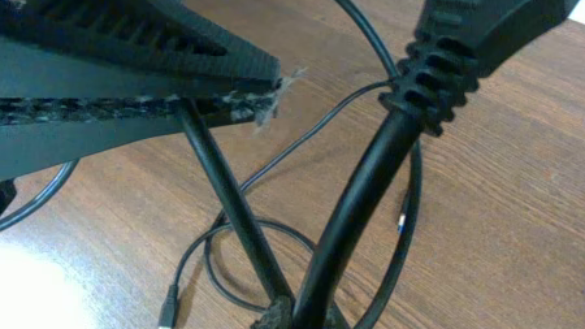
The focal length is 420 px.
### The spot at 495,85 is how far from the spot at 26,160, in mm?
463 mm

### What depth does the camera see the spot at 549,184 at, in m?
0.398 m

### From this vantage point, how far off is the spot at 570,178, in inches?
15.6 in

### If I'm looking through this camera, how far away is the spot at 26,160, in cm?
11.0 cm

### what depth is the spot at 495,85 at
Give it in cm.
45.7 cm

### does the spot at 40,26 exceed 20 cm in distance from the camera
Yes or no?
no

